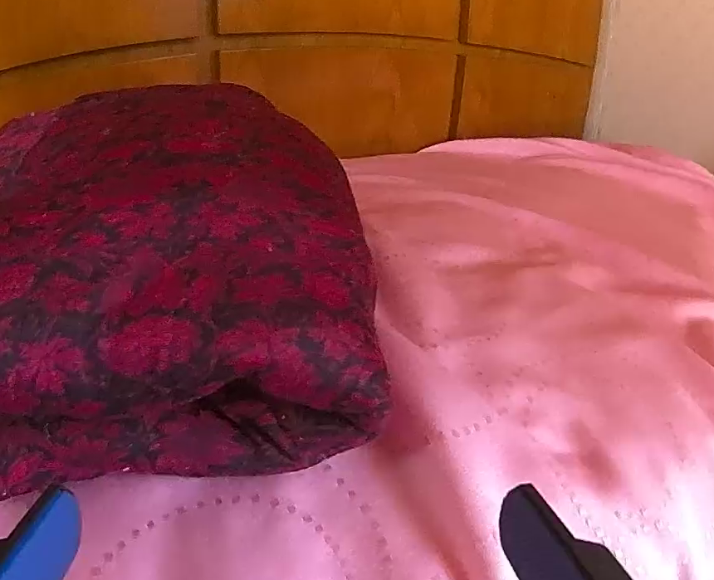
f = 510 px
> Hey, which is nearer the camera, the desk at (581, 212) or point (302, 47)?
I don't see the desk anywhere in the frame.
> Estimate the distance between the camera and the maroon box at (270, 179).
I don't see the maroon box anywhere in the frame.
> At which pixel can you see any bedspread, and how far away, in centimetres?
(535, 333), 30.0 centimeters
